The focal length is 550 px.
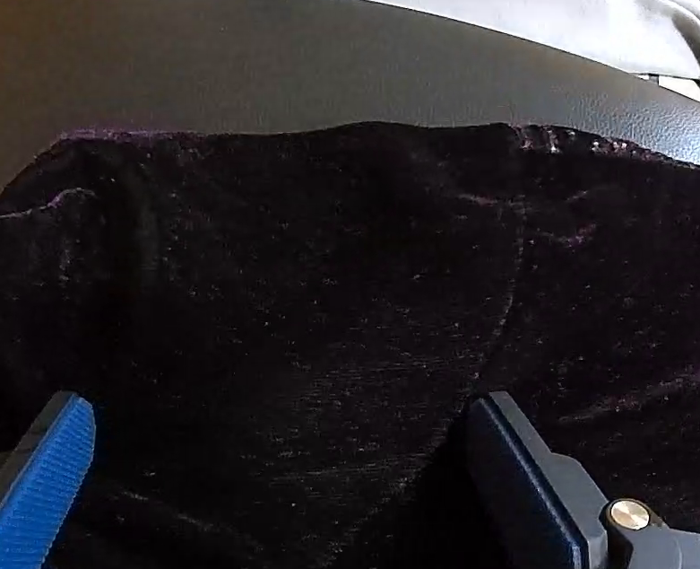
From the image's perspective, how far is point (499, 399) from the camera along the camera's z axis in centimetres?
10.6

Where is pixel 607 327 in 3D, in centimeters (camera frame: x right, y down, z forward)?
(6.5, 1.1, 12.9)

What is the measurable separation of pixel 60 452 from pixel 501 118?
16.8 centimetres

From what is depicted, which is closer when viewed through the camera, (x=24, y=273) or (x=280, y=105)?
(x=24, y=273)

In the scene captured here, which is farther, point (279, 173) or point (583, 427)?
point (279, 173)

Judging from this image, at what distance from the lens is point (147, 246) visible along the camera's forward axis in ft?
0.403

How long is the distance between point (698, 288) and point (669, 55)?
404mm

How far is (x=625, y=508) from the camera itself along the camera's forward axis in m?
0.073

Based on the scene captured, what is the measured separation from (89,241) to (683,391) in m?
0.154

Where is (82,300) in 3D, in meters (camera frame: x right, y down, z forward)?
(-0.062, 0.004, 0.118)

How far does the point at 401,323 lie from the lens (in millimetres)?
121

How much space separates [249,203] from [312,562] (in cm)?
8.5

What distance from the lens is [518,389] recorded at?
118 mm

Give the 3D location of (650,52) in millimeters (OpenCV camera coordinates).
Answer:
(276, -197, 411)

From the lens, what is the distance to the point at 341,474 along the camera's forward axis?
4.11 inches

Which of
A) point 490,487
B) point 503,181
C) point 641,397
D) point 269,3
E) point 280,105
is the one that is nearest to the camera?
point 490,487

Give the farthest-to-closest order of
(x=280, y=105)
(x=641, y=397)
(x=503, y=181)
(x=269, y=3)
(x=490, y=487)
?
(x=269, y=3), (x=280, y=105), (x=503, y=181), (x=641, y=397), (x=490, y=487)

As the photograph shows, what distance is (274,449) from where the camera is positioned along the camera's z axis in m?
0.105

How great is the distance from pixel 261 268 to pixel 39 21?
0.189 meters

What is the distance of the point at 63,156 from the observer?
13.4 centimetres

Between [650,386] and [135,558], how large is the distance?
0.121 m

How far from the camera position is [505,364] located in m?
0.120

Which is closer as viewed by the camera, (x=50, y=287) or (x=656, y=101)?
(x=50, y=287)
